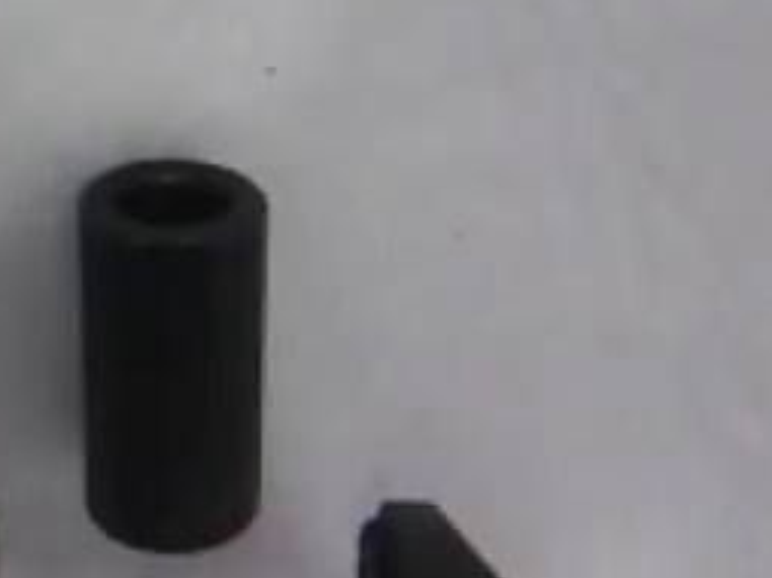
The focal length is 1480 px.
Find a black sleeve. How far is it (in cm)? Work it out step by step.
Pixel: (177, 351)
Edge pixels: (171, 159), (171, 552)
Size in pixels = 552 - 159 = 393 px
Actual size: about 4.1 cm
Distance from the camera = focal length * actual size / size in pixels = 1480 * 4.1 / 393 = 15.4 cm
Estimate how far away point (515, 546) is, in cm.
18.8
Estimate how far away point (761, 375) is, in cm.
18.7
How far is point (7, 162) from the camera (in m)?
0.145
